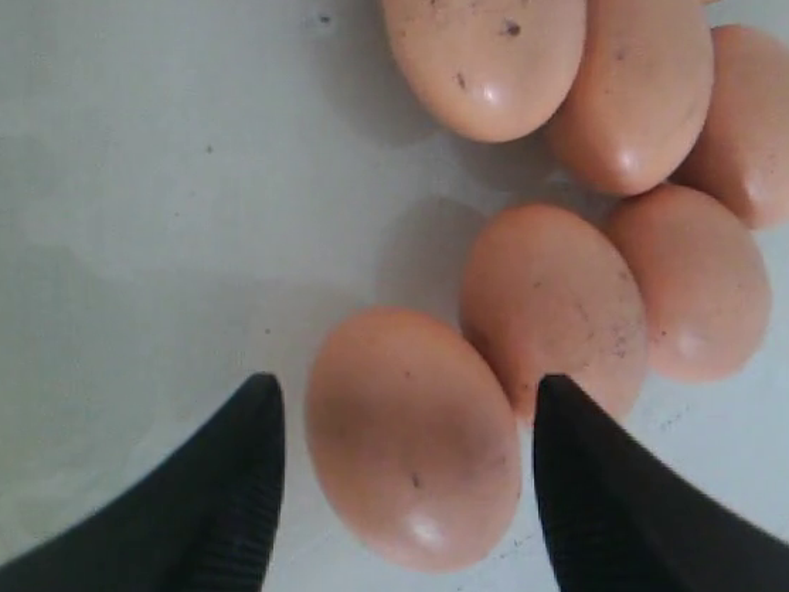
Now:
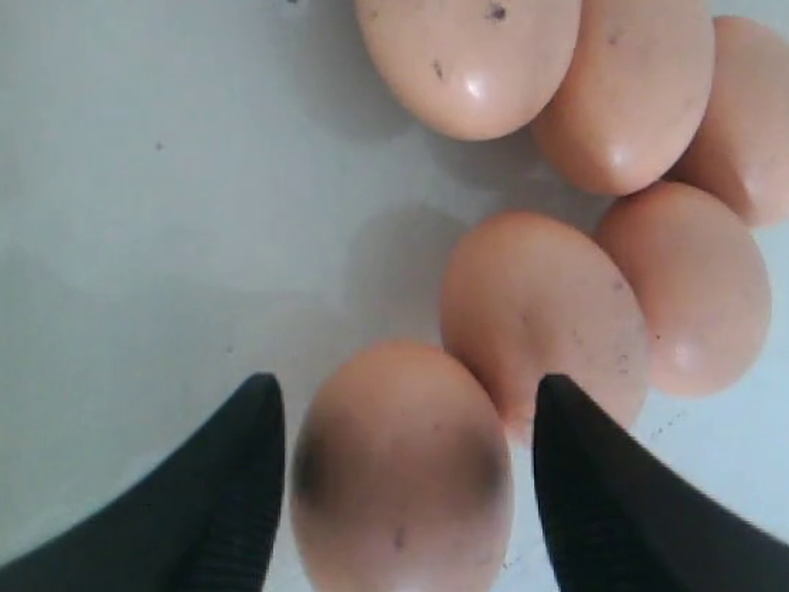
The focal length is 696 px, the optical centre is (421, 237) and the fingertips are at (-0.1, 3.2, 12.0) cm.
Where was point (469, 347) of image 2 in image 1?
[481, 330]
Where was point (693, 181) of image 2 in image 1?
[695, 185]
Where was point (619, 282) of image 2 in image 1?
[624, 272]
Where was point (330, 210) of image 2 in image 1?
[360, 206]
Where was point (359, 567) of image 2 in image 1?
[375, 503]
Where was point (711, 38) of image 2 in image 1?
[711, 52]
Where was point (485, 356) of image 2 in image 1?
[498, 336]
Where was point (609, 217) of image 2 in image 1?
[618, 214]
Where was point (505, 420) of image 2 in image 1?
[512, 398]
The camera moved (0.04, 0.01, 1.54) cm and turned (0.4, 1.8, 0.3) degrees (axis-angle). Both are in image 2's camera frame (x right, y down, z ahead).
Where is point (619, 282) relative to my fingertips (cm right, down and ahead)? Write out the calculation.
Same point in image 1: (624, 272)
Lens distortion: small
Corrected for the turn = (624, 272) rotated by (-0.4, -1.8, -0.3) degrees = (601, 276)
Disparity in x = 601 - 619 = -18 px
Pixels from centre = 601 - 421 = 180 px
Depth = (focal length * move right - pixels from centre * move ahead) / disparity = (696 * 0.04 - 180 * 1.54) / (-18) = (27.84 - 277.2) / (-18) = -249.36 / (-18) = 13.9 cm
Right of the camera = (x - centre x) * depth / focal length = (619 - 421) * 13.9 / 696 = 4.0 cm
Down from the camera = (y - centre y) * depth / focal length = (282 - 237) * 13.9 / 696 = 0.9 cm
From the fingertips = (right, down, depth) - fingertips = (4.0, 0.9, 13.9) - (-0.1, 3.2, 12.0) = (4.1, -2.3, 1.9) cm
Would the fingertips close on that exact spot? no
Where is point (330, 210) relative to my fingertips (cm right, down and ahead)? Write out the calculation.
Same point in image 1: (360, 206)
Lens distortion: small
Corrected for the turn = (360, 206) rotated by (-0.4, -1.8, -0.3) degrees = (338, 211)
Disparity in x = 338 - 330 = 8 px, too small to triangulate
Estimated depth: about 15.4 cm
Right of the camera = (x - centre x) * depth / focal length = (330 - 421) * 15.4 / 696 = -2.0 cm
Down from the camera = (y - centre y) * depth / focal length = (210 - 237) * 15.4 / 696 = -0.6 cm
From the fingertips = (right, down, depth) - fingertips = (-2.0, -0.6, 15.4) - (-0.1, 3.2, 12.0) = (-1.9, -3.8, 3.4) cm
Would the fingertips close on that exact spot? no
